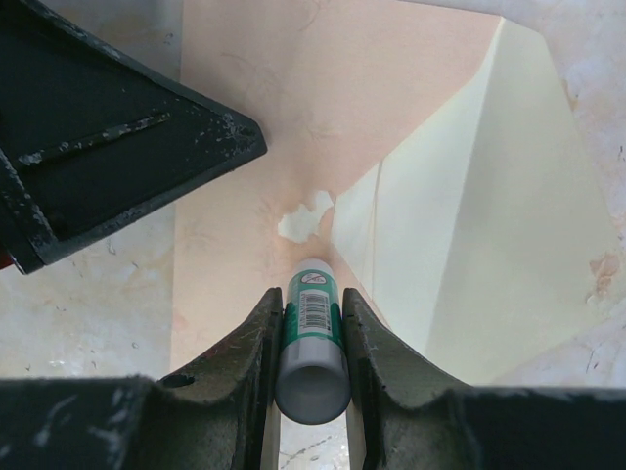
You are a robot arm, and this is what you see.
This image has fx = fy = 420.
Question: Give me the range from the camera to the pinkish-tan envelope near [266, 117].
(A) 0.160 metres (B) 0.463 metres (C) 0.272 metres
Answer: A

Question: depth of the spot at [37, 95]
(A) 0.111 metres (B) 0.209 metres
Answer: A

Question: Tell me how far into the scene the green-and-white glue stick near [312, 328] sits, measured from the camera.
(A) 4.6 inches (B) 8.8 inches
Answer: A

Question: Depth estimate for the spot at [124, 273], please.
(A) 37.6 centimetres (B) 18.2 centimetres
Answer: B

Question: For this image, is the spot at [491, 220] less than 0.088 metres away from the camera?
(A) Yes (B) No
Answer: B

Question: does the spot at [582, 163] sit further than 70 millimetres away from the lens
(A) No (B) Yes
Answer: B

